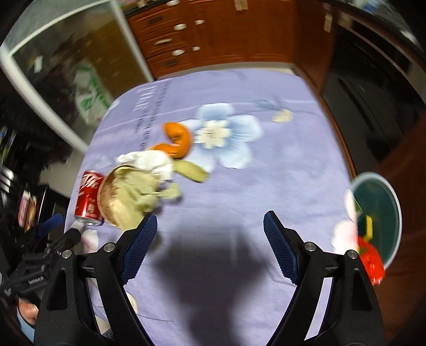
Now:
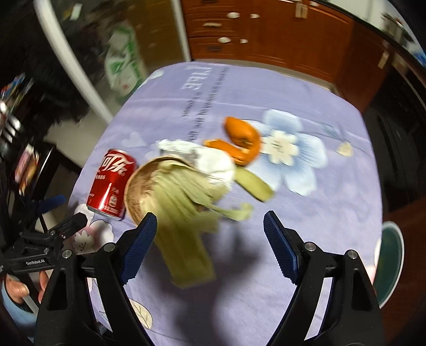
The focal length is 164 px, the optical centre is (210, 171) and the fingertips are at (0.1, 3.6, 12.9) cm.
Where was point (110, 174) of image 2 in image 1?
[87, 189]
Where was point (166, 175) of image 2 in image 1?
[123, 180]
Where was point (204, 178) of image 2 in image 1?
[147, 174]
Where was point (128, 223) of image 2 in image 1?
[107, 225]
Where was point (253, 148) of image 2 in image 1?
[181, 141]
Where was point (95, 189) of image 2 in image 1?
[79, 204]
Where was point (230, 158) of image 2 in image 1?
[165, 154]
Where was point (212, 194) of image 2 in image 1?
[153, 184]
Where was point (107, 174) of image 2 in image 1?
[85, 189]
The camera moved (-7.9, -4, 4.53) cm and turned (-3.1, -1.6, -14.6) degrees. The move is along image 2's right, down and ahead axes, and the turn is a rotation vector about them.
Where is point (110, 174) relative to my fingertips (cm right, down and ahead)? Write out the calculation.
In image 1: (87, 189)
Lens distortion: too large to triangulate
Depth ≈ 19.0 cm
Right of the camera ≈ -13.4 cm
Down from the camera ≈ 0.4 cm
Offset = (right, down, depth) - fingertips = (-13.4, 0.4, 19.0) - (0.1, 3.6, 12.9) = (-13.5, -3.2, 6.1) cm
Between the fingers? no
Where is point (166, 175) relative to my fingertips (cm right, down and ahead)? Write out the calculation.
In image 1: (123, 180)
Lens distortion: too large to triangulate
Depth ≈ 19.9 cm
Right of the camera ≈ -5.5 cm
Down from the camera ≈ 0.5 cm
Offset = (right, down, depth) - fingertips = (-5.5, 0.5, 19.9) - (0.1, 3.6, 12.9) = (-5.6, -3.1, 7.0) cm
Between the fingers? no
